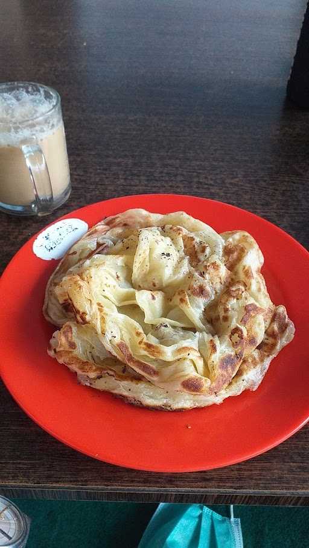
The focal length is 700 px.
1. What depth would a depth sensor at the camera report for the glass handle located at x=39, y=177?
Around 615mm.
2. Tell me the distance between the camera and the golden brown crust located at x=183, y=297.
That's 489mm.
3. Please tell me the depth of the point at x=226, y=370 as seen from the camera.
Looks like 468mm.
4. How much distance lies between the golden brown crust located at x=183, y=297 and the glass handle located at x=39, y=177, point to point?
I get 202mm.
